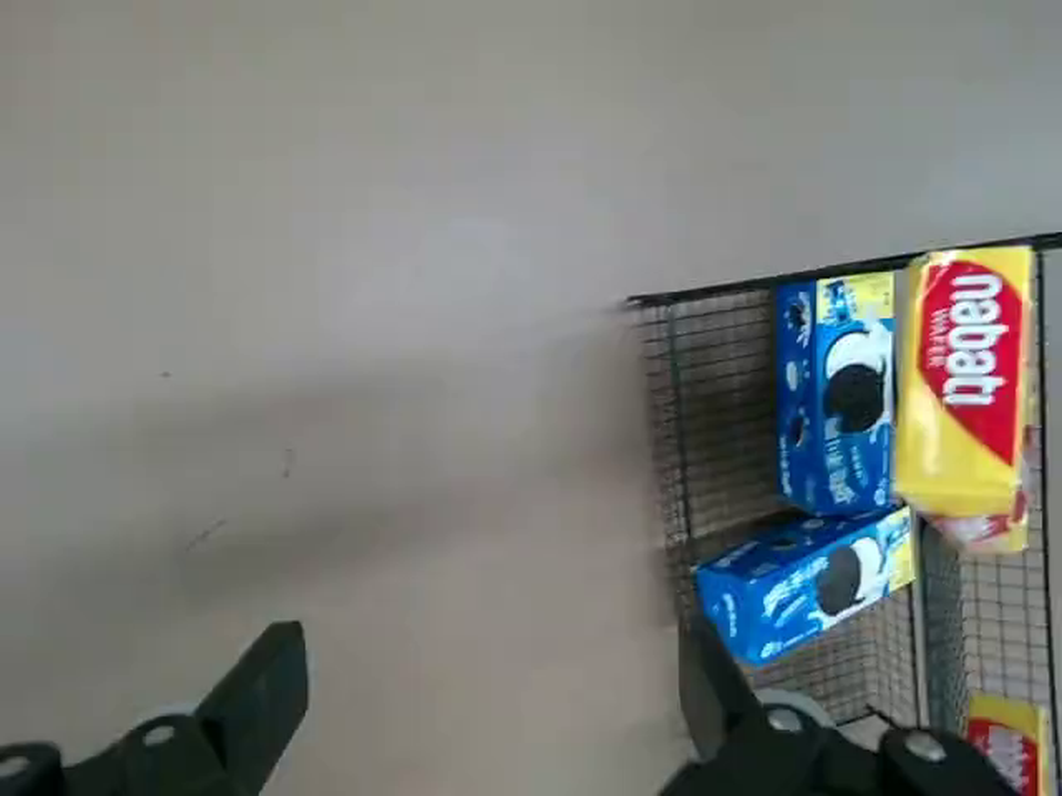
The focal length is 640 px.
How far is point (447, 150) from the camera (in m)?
0.441
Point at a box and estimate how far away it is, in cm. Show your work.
Position in the image: (794, 581)
Edges: (787, 522), (840, 621)
Size in pixels = √((840 − 787)² + (621 − 522)²) = 112 px
Real size ≈ 7.6 cm
Depth = focal length × real size ÷ size in pixels = 640 × 7.6 ÷ 112 = 43.4 cm
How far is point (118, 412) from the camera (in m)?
0.415
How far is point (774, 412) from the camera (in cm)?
51.7
